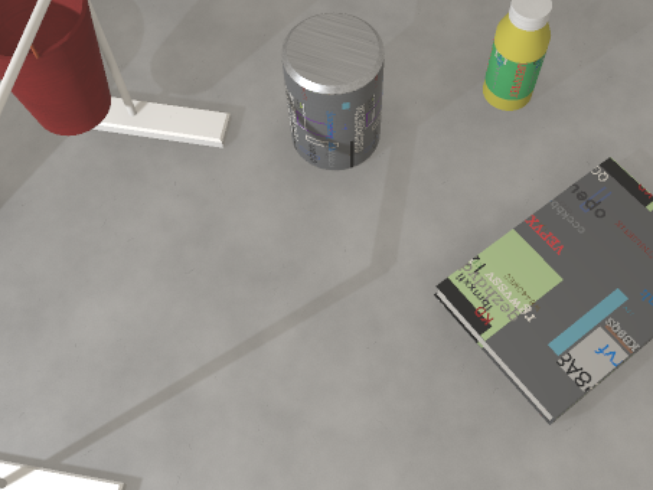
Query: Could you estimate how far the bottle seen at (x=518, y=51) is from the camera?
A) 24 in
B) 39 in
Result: A
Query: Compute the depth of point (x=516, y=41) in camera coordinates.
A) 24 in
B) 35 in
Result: A
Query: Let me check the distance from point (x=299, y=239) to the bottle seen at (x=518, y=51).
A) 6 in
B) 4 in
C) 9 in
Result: C
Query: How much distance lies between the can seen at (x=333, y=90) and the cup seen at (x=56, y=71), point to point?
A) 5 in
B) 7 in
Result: B
